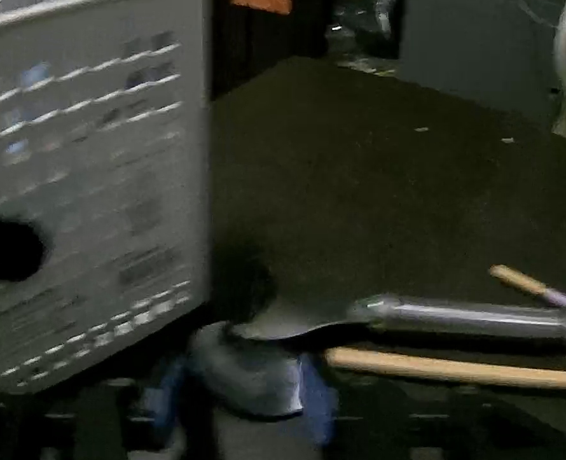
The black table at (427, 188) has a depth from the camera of 30.8 cm.
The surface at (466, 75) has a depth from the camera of 100.0 cm.
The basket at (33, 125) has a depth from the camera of 11.5 cm.
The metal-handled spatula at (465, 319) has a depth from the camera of 20.1 cm.
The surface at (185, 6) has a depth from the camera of 12.9 cm.
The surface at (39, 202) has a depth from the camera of 12.7 cm.
